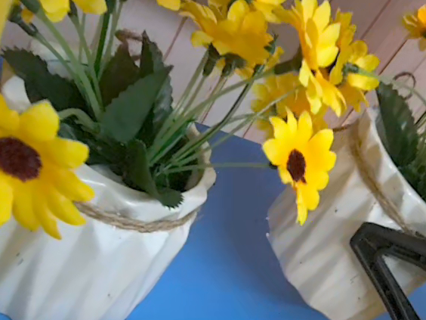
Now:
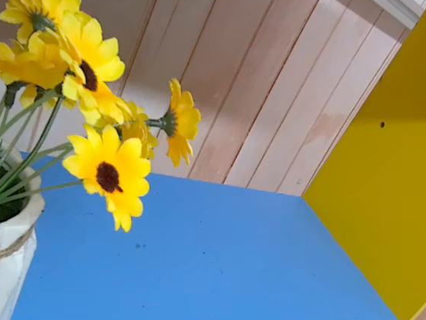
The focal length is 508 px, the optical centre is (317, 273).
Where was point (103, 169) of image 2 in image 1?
[294, 156]
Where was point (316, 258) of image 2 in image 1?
hidden
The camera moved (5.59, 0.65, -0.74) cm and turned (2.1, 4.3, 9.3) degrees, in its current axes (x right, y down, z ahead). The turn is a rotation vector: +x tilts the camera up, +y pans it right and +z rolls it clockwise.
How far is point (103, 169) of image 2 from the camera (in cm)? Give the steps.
Same point in image 1: (294, 156)
Lens distortion: small, but non-square pixels can throw off triangulation
Estimated depth ~ 20.0 cm
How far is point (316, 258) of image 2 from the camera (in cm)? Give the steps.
Same point in image 1: hidden, so can't triangulate
Estimated depth ~ 52.3 cm
